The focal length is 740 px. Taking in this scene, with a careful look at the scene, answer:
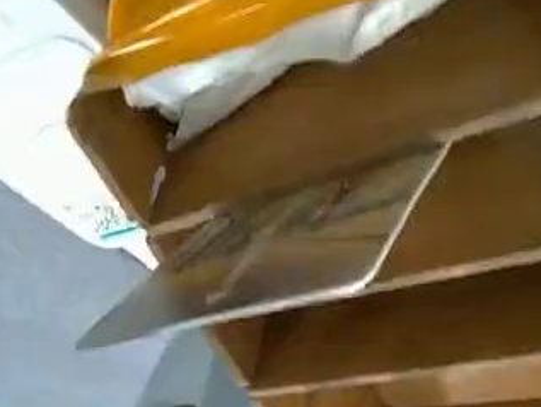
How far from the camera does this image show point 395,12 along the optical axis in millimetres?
137

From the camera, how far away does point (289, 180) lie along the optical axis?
0.493ft

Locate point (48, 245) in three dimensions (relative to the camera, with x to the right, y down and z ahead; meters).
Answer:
(-0.583, 0.113, 1.938)

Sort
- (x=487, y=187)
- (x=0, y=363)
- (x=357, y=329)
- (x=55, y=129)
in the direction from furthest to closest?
1. (x=0, y=363)
2. (x=55, y=129)
3. (x=357, y=329)
4. (x=487, y=187)

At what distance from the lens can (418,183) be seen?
0.117 m

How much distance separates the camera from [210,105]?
16.5 cm

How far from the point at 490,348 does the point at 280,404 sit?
0.067 metres

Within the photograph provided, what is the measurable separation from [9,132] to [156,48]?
9.7cm

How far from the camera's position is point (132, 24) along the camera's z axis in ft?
0.539

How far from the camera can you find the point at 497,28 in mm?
134

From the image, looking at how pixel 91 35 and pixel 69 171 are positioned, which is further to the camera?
pixel 69 171

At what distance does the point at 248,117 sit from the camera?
0.167 metres

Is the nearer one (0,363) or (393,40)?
(393,40)

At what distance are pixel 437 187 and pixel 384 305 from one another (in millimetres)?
37

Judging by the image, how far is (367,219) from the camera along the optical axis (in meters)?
0.112

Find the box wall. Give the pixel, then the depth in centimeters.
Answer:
(436, 112), 13.3 centimeters

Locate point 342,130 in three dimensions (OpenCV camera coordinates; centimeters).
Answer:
(1.4, -1.4, 14.7)

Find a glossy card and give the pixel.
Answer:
(279,241)
